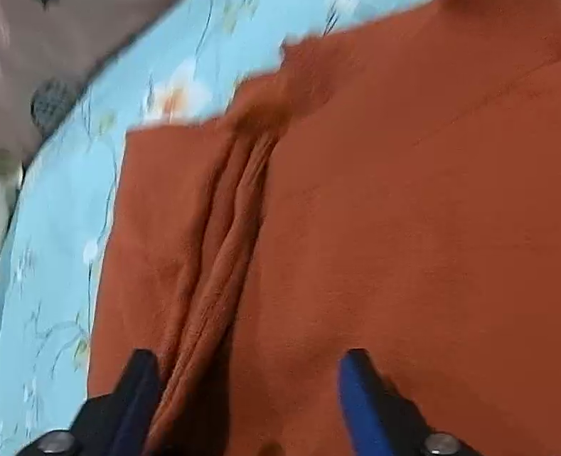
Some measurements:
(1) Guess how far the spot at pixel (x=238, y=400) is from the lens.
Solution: I'd say 16.7 centimetres.
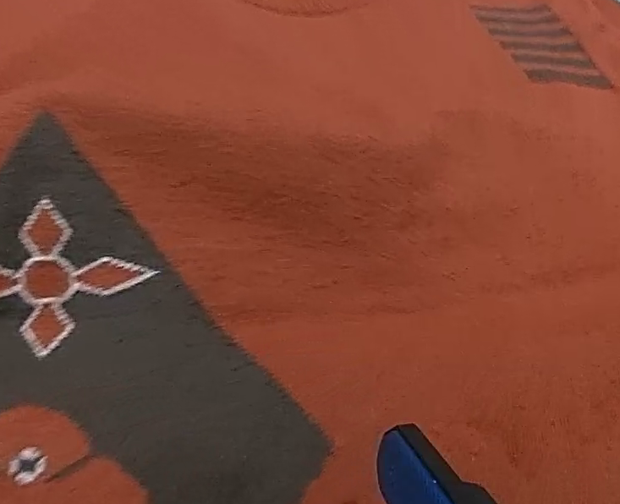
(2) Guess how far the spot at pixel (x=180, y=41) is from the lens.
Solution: I'd say 22.7 centimetres.
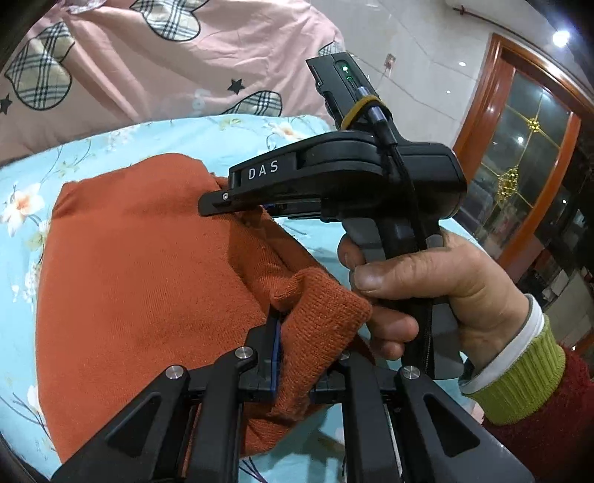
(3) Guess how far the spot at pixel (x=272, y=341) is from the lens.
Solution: I'd say 8.1 centimetres.
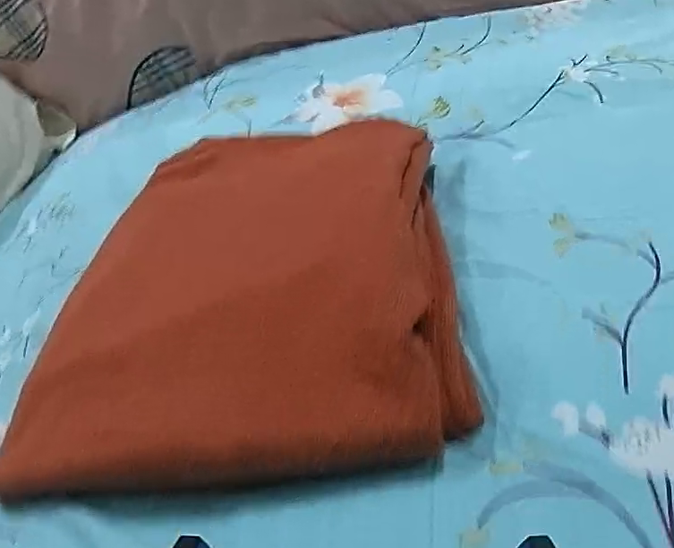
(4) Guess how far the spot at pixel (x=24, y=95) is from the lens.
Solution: I'd say 72.8 centimetres.
